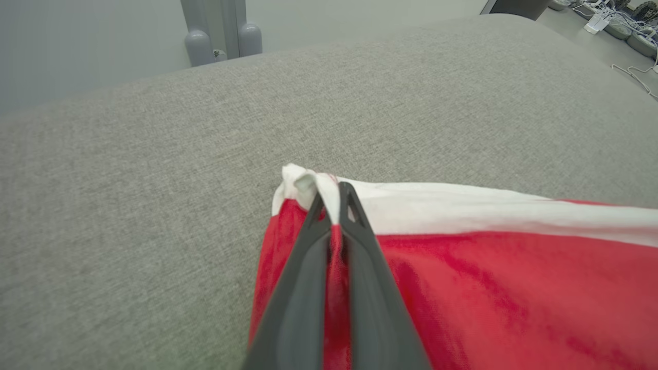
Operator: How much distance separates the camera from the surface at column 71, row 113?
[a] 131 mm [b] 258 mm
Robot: a
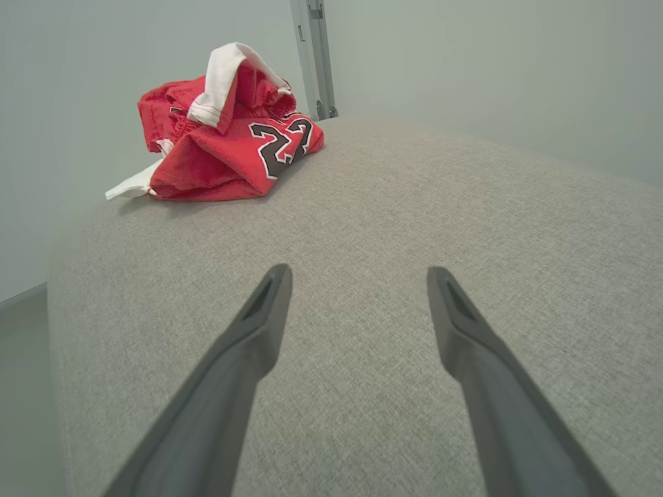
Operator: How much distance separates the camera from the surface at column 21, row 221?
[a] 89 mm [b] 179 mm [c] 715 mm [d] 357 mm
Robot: c
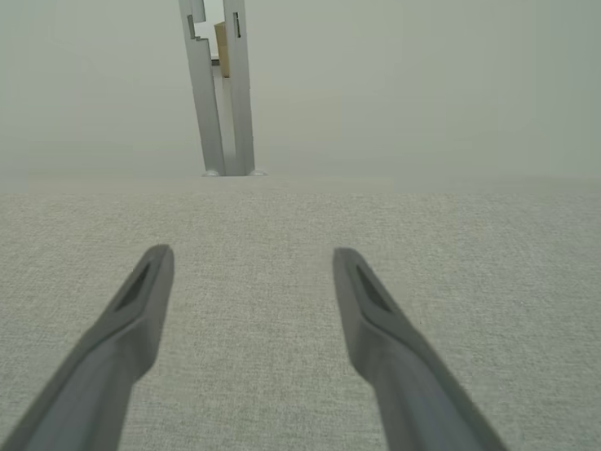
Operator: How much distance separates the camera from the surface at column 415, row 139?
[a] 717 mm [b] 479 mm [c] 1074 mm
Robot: a
